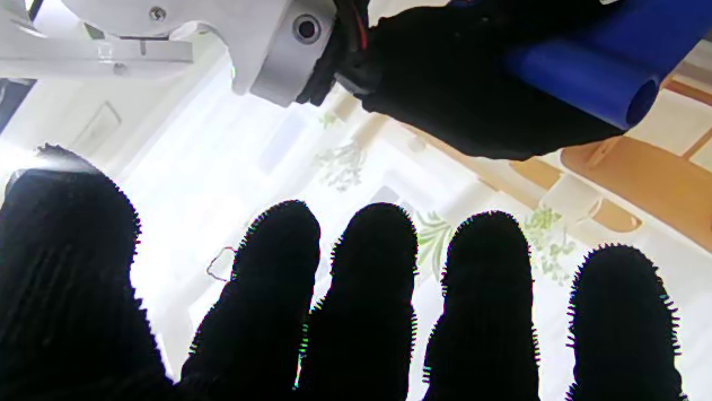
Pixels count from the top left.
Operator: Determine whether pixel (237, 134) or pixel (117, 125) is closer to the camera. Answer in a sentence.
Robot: Between pixel (237, 134) and pixel (117, 125), the one closer to the camera is pixel (237, 134).
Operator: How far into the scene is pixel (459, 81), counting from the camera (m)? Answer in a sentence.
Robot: Pixel (459, 81) has a depth from the camera of 0.299 metres.
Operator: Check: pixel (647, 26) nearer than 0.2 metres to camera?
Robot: no
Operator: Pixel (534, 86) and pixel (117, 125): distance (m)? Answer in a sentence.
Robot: The estimated distance from pixel (117, 125) to pixel (534, 86) is 0.895 metres.
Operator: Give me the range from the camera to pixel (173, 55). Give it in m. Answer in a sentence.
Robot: The distance between the lens and pixel (173, 55) is 0.288 metres.
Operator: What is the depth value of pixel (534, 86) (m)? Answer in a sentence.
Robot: From the look of it, pixel (534, 86) is 0.299 metres from the camera.
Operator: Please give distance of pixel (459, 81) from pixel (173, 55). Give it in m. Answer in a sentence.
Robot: A straight line from pixel (459, 81) to pixel (173, 55) would be 0.138 metres long.
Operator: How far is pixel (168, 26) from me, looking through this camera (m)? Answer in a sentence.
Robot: The range from the camera to pixel (168, 26) is 0.261 metres.
